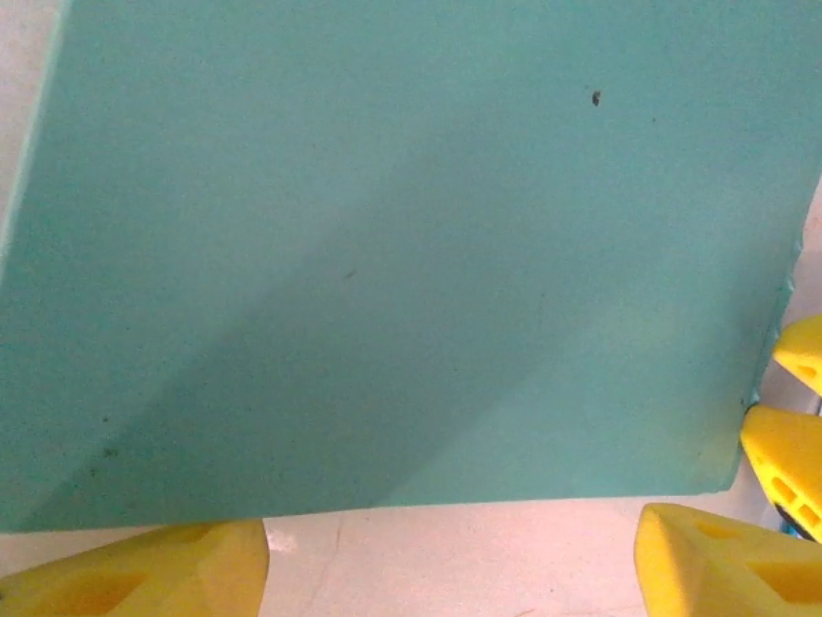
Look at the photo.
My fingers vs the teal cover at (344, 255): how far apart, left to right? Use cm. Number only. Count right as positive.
-2.0
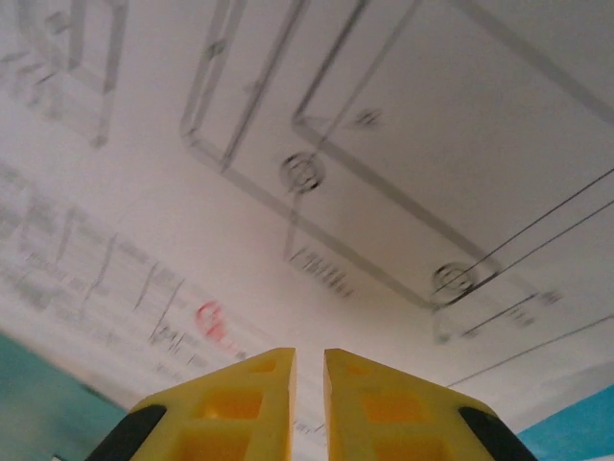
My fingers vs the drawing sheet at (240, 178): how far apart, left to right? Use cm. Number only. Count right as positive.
-1.6
